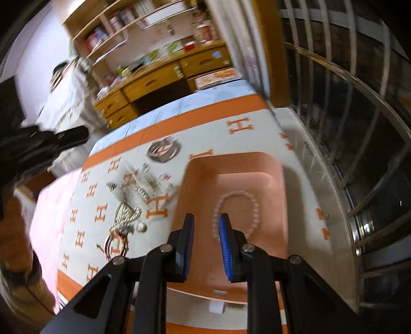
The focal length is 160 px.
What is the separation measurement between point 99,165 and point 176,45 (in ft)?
4.512

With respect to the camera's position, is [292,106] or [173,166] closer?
[173,166]

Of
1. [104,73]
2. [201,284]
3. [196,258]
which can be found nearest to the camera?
[201,284]

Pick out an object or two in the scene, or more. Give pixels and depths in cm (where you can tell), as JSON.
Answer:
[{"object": "cloth", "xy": [231, 143], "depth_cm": 28.3}, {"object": "pink tray", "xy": [279, 185]}]

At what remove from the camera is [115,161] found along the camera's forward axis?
0.404 m

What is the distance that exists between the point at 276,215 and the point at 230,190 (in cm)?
7.5

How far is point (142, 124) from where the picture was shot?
475 mm

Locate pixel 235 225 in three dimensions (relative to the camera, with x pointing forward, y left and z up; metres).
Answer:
(0.197, -0.039, -0.063)

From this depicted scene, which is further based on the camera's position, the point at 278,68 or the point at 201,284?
the point at 278,68

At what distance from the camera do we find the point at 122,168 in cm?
36.8

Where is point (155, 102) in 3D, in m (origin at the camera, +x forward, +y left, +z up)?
(1.208, 0.435, 0.651)

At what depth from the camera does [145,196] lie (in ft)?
0.933

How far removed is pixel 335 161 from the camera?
0.479 metres

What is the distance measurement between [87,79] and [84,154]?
2.600ft

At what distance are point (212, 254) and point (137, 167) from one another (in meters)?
0.261

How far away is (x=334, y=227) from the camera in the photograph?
0.401 metres

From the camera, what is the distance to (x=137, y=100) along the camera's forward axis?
3.686 feet

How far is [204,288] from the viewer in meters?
0.153
